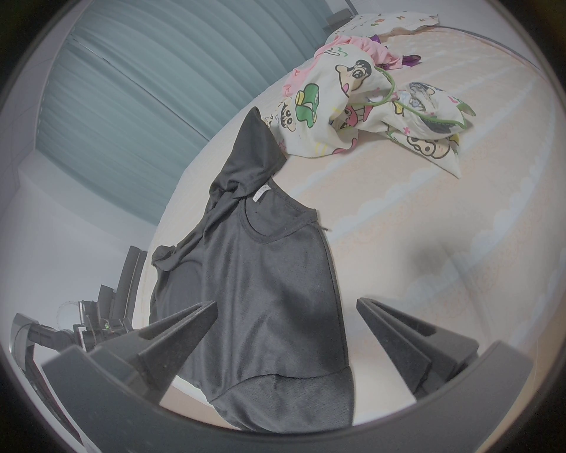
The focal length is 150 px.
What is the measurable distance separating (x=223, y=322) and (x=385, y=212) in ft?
0.673

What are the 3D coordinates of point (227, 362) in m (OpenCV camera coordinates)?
(-0.059, 0.145, 0.126)

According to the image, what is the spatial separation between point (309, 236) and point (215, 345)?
17.1 cm

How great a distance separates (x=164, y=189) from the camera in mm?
1651

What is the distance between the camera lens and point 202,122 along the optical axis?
1191 mm

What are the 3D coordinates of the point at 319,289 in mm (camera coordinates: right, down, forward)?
(30, 49, 113)

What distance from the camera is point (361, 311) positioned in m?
0.087

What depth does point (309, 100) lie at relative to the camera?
0.446ft

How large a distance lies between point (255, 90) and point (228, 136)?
3.046 feet

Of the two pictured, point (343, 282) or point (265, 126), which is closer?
point (343, 282)

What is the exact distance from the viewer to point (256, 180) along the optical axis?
0.715 feet

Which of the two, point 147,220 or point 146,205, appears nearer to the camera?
point 146,205

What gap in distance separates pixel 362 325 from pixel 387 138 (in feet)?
0.615

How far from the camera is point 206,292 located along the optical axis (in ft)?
0.649

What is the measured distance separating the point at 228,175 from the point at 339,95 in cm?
20.7

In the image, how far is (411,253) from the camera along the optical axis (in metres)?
0.088

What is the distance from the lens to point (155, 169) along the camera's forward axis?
4.616ft

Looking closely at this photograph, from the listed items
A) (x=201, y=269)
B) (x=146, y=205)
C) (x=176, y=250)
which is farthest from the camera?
(x=146, y=205)

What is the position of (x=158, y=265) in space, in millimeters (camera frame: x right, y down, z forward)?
(-327, 102, 329)

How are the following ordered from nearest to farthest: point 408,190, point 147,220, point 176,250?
point 408,190
point 176,250
point 147,220

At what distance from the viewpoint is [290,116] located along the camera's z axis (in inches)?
7.77

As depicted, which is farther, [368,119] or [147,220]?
[147,220]

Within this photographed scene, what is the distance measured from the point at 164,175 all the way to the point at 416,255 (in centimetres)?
217.6
